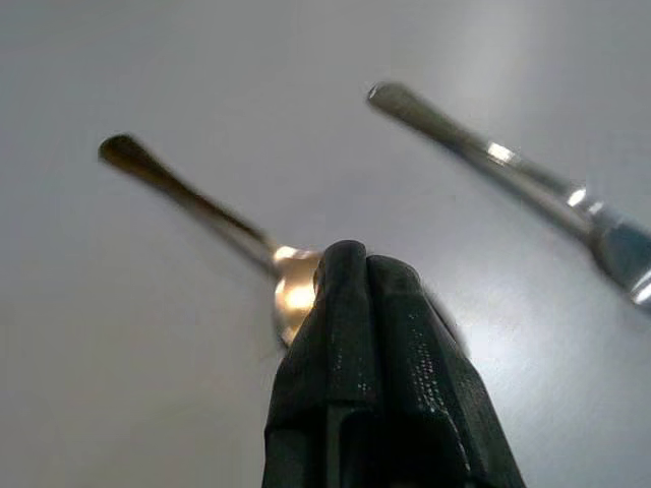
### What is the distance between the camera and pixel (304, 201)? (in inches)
7.1 in

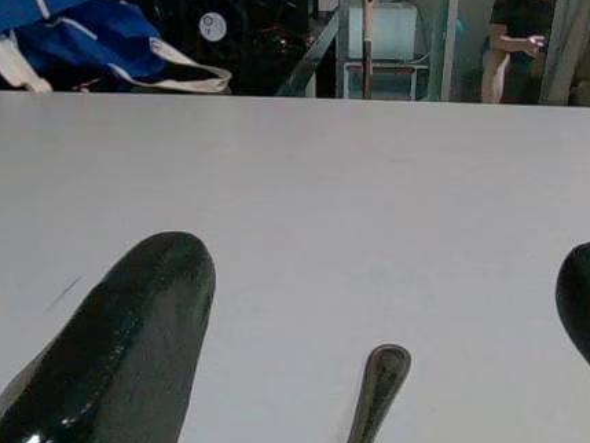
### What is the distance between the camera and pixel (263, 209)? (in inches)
16.7 in

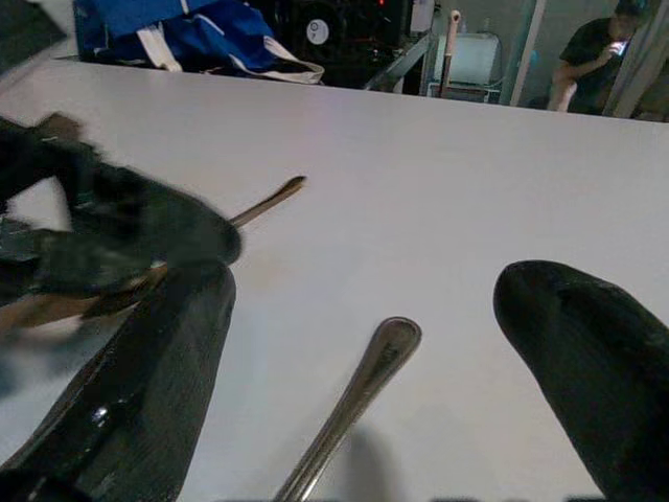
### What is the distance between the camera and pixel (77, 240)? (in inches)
6.0 in

